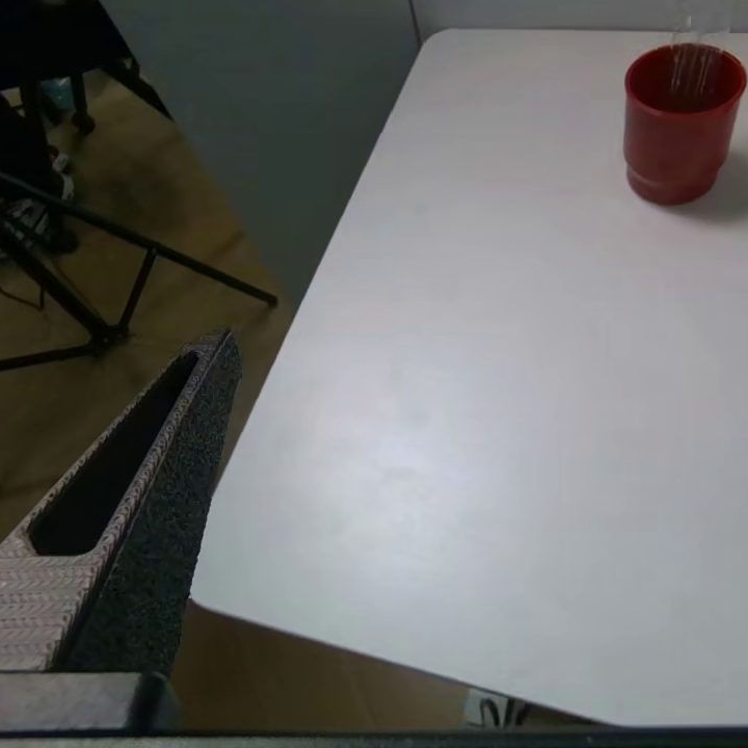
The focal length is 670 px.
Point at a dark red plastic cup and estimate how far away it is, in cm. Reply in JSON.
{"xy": [684, 122], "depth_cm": 45.0}
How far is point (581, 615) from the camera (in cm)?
38.3
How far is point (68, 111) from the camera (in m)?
2.149
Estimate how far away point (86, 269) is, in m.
1.755
